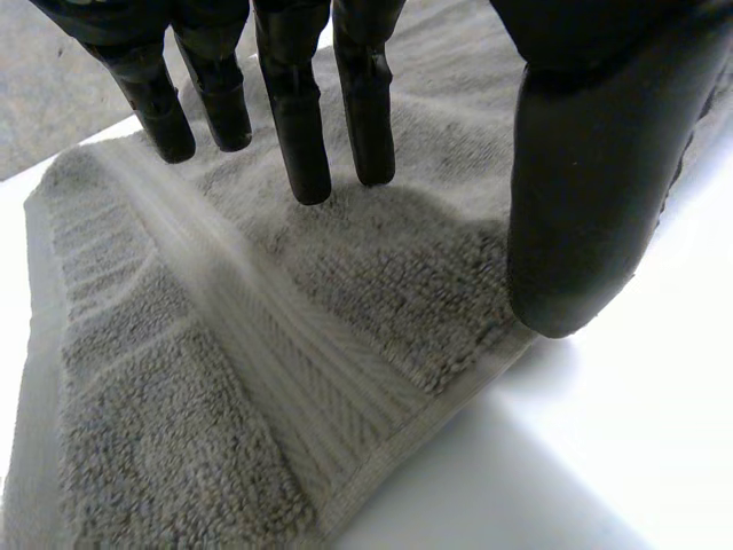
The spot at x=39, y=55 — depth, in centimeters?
55.8 centimeters.
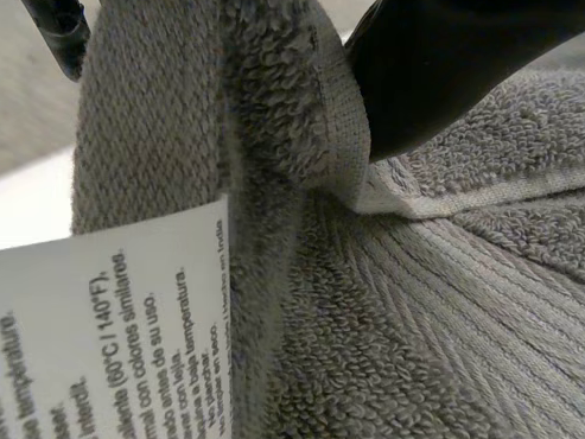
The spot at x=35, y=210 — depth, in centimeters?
39.7 centimeters.
